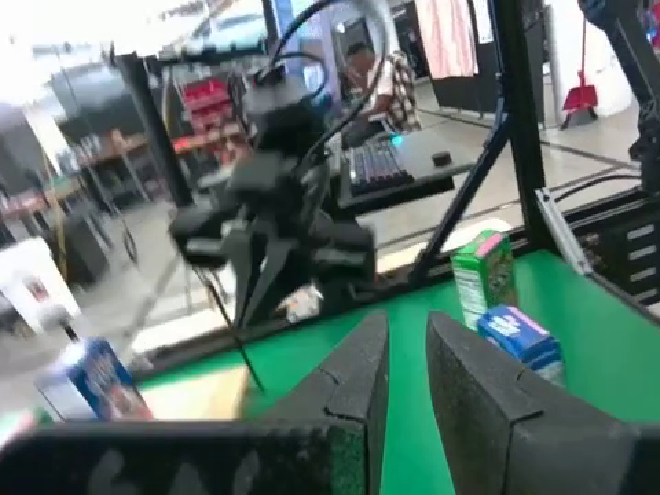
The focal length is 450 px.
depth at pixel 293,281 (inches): 15.7
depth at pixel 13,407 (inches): 103.3
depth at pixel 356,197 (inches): 44.4
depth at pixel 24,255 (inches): 136.7
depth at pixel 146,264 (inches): 169.0
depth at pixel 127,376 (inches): 22.0
